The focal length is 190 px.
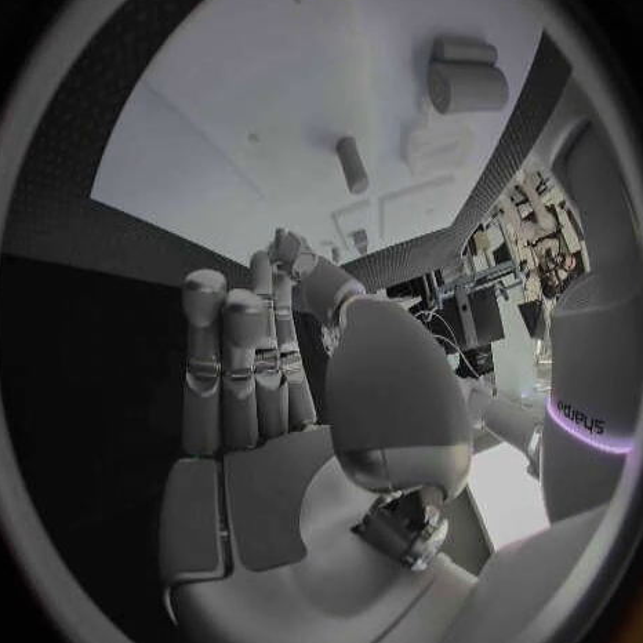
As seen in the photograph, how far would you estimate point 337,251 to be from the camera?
31.8 centimetres

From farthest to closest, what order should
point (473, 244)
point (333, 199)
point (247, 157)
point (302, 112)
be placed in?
point (473, 244) → point (333, 199) → point (247, 157) → point (302, 112)

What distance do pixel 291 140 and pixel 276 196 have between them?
0.06 m

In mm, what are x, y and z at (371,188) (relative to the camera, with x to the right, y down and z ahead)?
(59, -125, 193)

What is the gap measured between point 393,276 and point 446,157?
1.494 feet

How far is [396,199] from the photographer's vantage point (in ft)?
0.71

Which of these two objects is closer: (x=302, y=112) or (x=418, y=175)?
(x=302, y=112)

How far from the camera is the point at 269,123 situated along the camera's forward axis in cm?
9.8

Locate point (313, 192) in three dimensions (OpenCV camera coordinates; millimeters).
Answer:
(-8, -109, 178)

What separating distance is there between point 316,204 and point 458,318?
4.377ft

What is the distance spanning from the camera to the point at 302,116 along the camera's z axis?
0.10 m

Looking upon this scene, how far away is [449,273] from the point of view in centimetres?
169.2

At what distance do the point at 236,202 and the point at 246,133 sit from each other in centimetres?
6.8

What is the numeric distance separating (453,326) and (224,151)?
4.695ft

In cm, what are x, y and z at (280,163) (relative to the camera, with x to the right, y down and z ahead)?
(-3.4, -10.7, 13.4)

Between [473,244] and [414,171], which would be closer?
[414,171]

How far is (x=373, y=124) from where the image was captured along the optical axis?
117 mm

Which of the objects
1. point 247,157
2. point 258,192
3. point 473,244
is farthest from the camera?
point 473,244

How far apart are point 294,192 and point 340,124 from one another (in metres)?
0.07

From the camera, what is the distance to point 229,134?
3.73 inches

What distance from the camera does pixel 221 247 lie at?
219 millimetres

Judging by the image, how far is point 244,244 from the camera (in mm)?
231

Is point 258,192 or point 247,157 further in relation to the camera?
point 258,192
